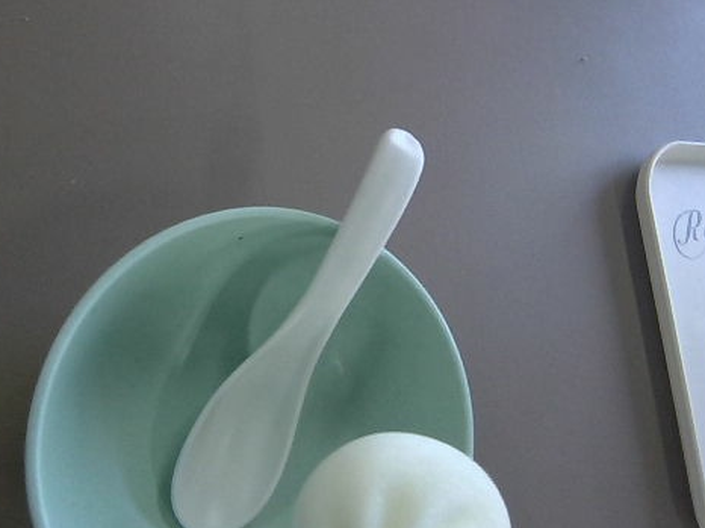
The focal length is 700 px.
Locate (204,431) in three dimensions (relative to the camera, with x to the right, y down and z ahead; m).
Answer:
(-0.050, 0.057, 0.241)

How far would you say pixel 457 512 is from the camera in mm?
158

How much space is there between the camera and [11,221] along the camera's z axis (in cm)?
23.5

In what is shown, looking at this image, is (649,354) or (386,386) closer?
(386,386)

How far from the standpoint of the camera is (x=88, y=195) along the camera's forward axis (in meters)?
0.248

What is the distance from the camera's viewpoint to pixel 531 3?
0.371 metres

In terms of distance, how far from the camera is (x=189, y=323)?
0.244 metres

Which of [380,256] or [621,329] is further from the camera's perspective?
[621,329]

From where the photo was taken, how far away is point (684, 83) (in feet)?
1.367

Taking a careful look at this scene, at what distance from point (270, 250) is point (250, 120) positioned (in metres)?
0.068

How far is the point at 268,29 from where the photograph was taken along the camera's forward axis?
11.62 inches

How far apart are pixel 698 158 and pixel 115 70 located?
12.48 inches

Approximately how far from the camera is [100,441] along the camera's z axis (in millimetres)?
220

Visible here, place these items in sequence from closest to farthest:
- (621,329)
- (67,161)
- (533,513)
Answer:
(67,161) < (533,513) < (621,329)

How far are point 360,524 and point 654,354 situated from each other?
0.256m

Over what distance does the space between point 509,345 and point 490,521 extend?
0.537ft

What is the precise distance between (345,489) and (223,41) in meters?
0.195

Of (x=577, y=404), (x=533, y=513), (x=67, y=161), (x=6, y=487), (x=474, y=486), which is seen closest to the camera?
(x=474, y=486)

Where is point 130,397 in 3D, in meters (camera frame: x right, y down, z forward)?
(-0.073, 0.044, 0.231)

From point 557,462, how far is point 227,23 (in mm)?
238

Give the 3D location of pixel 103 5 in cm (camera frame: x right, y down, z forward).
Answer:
(-9.5, -9.9, 26.4)

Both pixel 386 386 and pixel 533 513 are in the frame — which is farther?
pixel 533 513

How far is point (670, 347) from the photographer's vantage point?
0.358 meters
